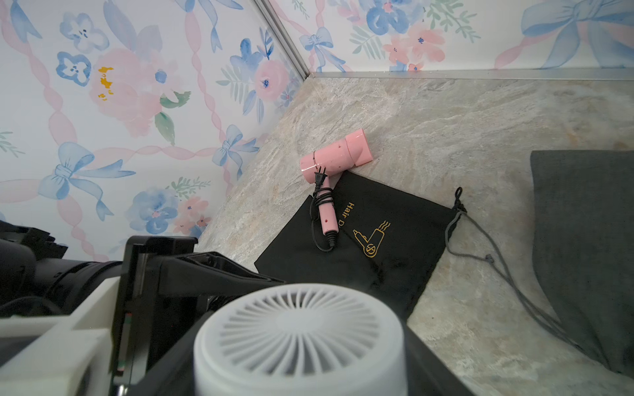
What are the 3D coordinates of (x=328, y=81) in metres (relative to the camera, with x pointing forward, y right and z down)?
(0.768, 0.087, -0.378)

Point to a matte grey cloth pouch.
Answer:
[583,240]

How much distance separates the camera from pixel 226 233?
711 mm

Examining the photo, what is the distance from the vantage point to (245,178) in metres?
0.784

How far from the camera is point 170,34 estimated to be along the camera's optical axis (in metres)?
0.599

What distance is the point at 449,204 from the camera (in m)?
0.394

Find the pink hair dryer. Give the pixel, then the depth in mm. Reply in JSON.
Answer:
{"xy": [334, 159], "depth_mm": 514}

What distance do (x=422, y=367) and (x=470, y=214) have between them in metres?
0.392

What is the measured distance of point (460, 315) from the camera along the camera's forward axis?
12.73 inches

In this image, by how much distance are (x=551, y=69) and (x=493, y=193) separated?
0.220 metres

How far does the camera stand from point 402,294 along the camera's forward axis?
369mm

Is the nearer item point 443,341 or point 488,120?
point 443,341

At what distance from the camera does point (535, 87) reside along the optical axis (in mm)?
403

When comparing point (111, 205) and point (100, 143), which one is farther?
point (111, 205)

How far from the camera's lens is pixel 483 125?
420 mm

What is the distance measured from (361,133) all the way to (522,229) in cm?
31.8

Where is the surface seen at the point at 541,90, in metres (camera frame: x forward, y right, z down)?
(0.396, 0.427, -0.179)

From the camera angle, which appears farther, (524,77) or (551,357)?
(524,77)

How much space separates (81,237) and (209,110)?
504 millimetres
